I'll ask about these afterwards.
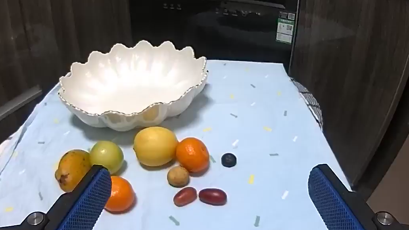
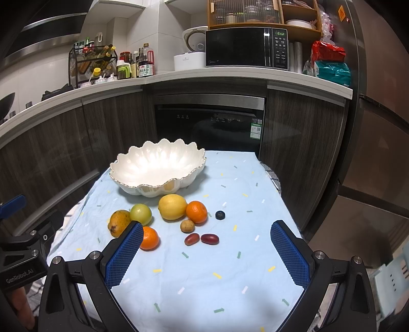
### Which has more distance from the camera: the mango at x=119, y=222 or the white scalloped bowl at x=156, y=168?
The white scalloped bowl.

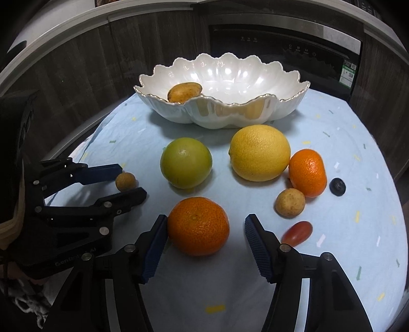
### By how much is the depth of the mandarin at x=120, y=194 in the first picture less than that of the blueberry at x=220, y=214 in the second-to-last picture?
2.9 inches.

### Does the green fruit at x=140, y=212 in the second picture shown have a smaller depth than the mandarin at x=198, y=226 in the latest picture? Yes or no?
No.

